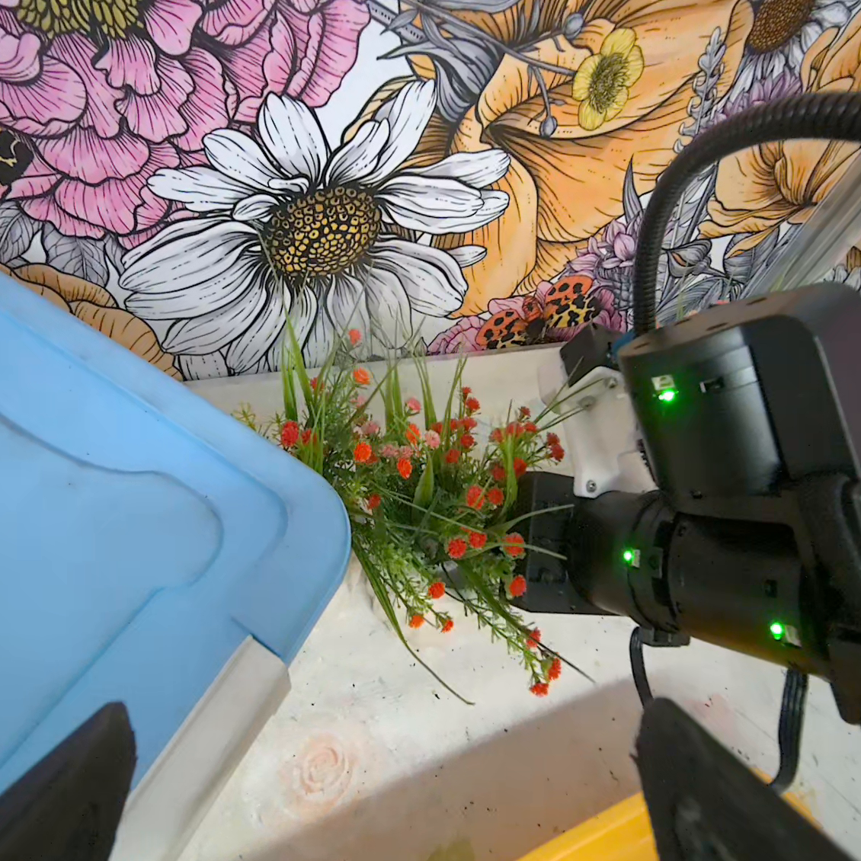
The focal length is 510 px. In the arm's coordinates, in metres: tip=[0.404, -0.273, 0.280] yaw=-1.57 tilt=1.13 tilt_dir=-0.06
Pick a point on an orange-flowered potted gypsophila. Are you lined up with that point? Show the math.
Orange-flowered potted gypsophila: pixel (426, 487)
Going straight down, the gripper lands at: (337, 823)
Offset right in the picture ≈ 0.034 m
Offset up in the picture ≈ 0.131 m
Picture right, in the arm's axes = (cos(yaw), sin(yaw)) = (cos(-1.57), sin(-1.57)) = (0.001, -1.000)
Picture up, in the arm's axes = (-sin(yaw), cos(yaw)) = (1.000, 0.001)
Move = offset right × picture right + offset up × picture up = 0.034 × (0.001, -1.000) + 0.131 × (1.000, 0.001) = (0.131, -0.034) m
Target = tip + move = (0.404, -0.273) + (0.131, -0.034) = (0.535, -0.307) m
Length of the move = √(0.131² + (-0.034)²) = 0.135 m
Lined up (within 0.02 m)? 0.135 ≥ 0.02, so no
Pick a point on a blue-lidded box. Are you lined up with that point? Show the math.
Blue-lidded box: pixel (152, 538)
Going straight down, the gripper lands at: (337, 823)
Offset right in the picture ≈ -0.087 m
Offset up in the picture ≈ 0.082 m
Picture right, in the arm's axes = (cos(yaw), sin(yaw)) = (cos(-1.57), sin(-1.57)) = (0.001, -1.000)
Picture up, in the arm's axes = (-sin(yaw), cos(yaw)) = (1.000, 0.001)
Move = offset right × picture right + offset up × picture up = -0.087 × (0.001, -1.000) + 0.082 × (1.000, 0.001) = (0.082, 0.087) m
Target = tip + move = (0.404, -0.273) + (0.082, 0.087) = (0.486, -0.186) m
Length of the move = √(0.082² + 0.087²) = 0.120 m
Lined up (within 0.02 m)? 0.120 ≥ 0.02, so no
